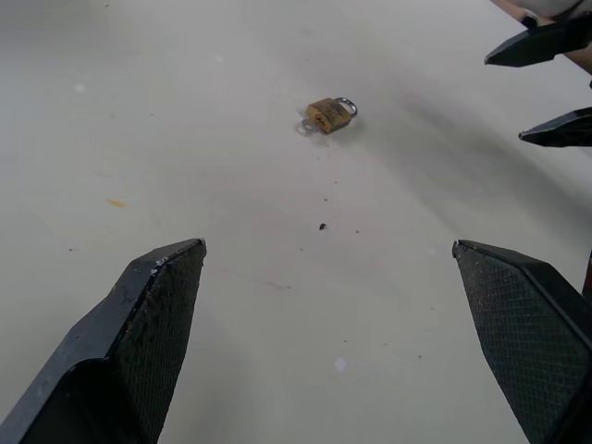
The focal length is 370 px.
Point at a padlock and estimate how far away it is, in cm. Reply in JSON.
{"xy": [327, 116], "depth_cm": 21.6}
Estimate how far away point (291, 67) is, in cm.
23.7
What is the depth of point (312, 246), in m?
0.163
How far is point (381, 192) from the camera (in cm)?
20.3
